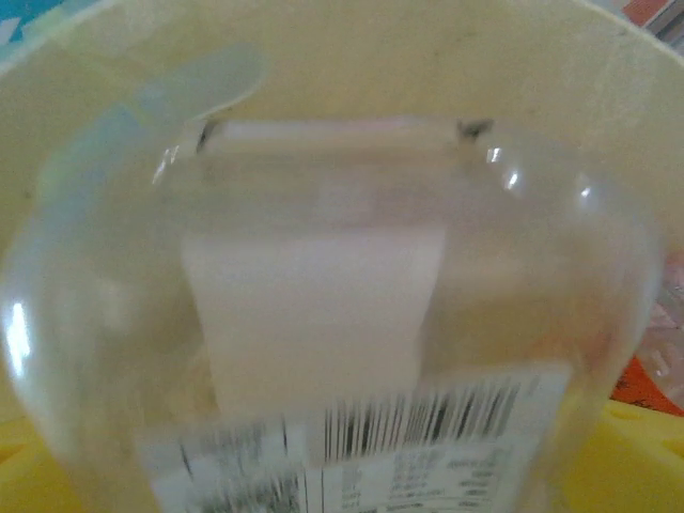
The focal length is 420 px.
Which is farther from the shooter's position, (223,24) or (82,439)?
(223,24)

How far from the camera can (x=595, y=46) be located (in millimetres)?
142

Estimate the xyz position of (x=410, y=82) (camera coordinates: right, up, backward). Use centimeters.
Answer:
(3.0, 6.9, -16.5)

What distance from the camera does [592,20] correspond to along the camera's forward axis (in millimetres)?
136

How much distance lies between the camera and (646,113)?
0.488 feet

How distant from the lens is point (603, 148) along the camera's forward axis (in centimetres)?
16.7

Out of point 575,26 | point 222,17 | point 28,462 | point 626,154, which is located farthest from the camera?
point 626,154

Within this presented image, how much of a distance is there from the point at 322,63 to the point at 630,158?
0.126 metres

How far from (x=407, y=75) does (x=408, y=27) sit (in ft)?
0.062

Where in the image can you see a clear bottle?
(320, 321)

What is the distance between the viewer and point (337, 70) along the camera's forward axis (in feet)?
0.504

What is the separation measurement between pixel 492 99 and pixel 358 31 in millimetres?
63

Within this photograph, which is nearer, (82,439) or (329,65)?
(82,439)

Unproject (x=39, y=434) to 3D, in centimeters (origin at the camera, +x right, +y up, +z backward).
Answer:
(-5.1, -3.0, -7.1)

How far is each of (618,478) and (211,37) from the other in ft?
0.467

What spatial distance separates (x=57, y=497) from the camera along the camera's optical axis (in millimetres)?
69

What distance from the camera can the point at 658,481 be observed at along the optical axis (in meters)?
0.062

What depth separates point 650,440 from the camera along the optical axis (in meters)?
0.067
